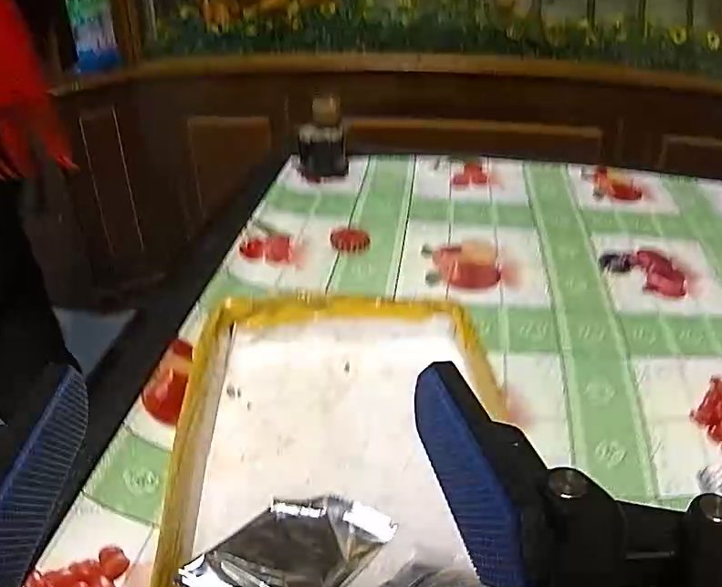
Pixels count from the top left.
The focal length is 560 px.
**Question:** Which is nearer to us in this shot, the silver foil packet at <287, 555> or the dark jar at <323, 149>?
**Answer:** The silver foil packet.

**Question:** Judging from the image, how far is pixel <586, 229> from the dark jar at <323, 149>? Measure in cm.
**Answer:** 32.6 centimetres.

**Question:** Tell me by how much pixel <586, 229> is farther from the camera than pixel <504, 576>. Measure in cm.
**Answer:** 50.9 centimetres.

**Question:** What's the depth of pixel <658, 27> in this frame? Measure in cm.
**Answer:** 121.4 centimetres.

**Question:** Distance from the silver foil packet at <287, 555> to pixel <120, 19>? Measure in cm.
**Answer:** 141.1 centimetres.

**Question:** pixel <120, 19> or pixel <590, 407> nearer to camera
**Answer:** Pixel <590, 407>.

**Question:** How far is pixel <545, 265> away from pixel <69, 406>? Measure in cm.
**Answer:** 49.7 centimetres.

**Question:** Depth reading at pixel <69, 406>? Measure in cm.
**Answer:** 9.5 centimetres.

